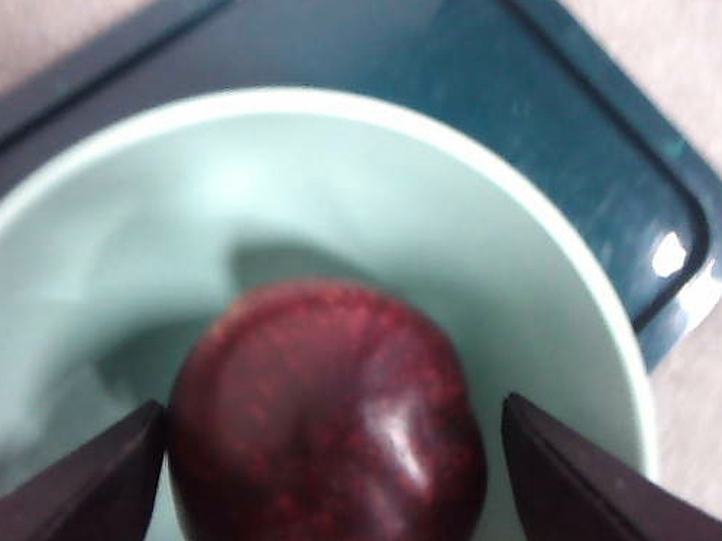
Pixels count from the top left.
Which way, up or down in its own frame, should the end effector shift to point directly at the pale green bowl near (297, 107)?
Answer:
Go up.
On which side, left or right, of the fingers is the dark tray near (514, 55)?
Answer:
Right, judging by the image.
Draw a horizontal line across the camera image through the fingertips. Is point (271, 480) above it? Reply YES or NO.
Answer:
NO.
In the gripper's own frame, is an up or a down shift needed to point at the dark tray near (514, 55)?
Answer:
It's up.
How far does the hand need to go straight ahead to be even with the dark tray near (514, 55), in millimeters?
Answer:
101 mm or so.
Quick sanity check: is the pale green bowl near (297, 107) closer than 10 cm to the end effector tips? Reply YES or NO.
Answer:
YES
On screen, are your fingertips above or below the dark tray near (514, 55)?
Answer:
In the image, the fingertips are below the dark tray near (514, 55).
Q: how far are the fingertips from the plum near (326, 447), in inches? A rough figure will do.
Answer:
1 in away.
